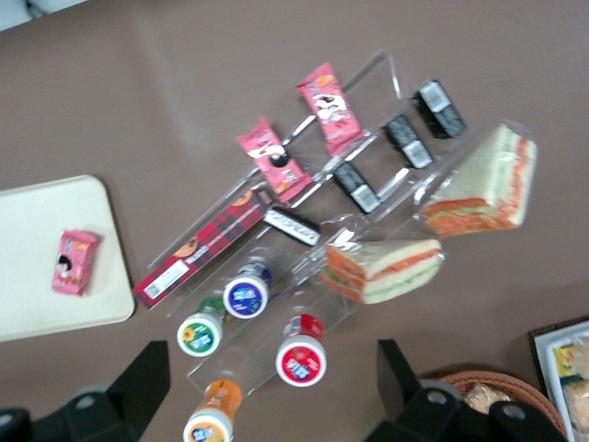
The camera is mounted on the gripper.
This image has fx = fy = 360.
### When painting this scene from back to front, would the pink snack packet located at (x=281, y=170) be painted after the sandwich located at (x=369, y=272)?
No

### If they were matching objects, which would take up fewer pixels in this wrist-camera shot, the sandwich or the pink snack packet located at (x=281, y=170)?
The pink snack packet

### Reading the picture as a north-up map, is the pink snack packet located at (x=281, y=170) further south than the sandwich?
No

